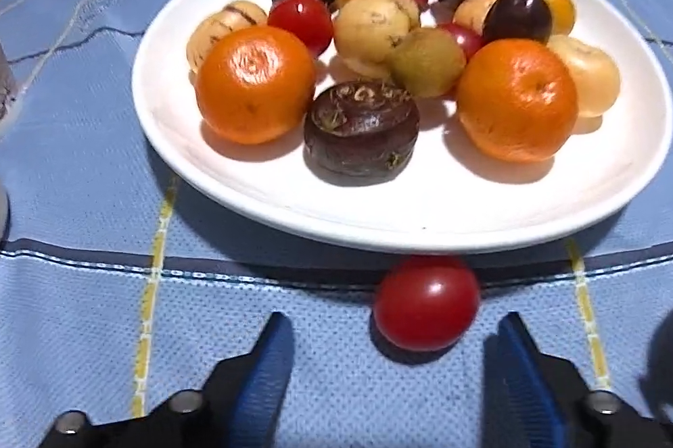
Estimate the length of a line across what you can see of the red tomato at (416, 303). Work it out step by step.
Physical span ≈ 2.9 cm
Edge pixels: (375, 302), (478, 305)
Apparent span = √((478 − 375)² + (305 − 302)²) = 103 px
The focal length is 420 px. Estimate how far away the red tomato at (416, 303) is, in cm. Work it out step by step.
Depth = focal length × physical span / apparent span = 420 × 2.9 / 103 = 11.8 cm
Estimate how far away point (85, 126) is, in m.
0.17
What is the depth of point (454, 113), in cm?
17.5
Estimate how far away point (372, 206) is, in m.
0.14
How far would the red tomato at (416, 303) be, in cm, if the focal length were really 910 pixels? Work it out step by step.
Depth = focal length × physical span / apparent span = 910 × 2.9 / 103 = 25.6 cm
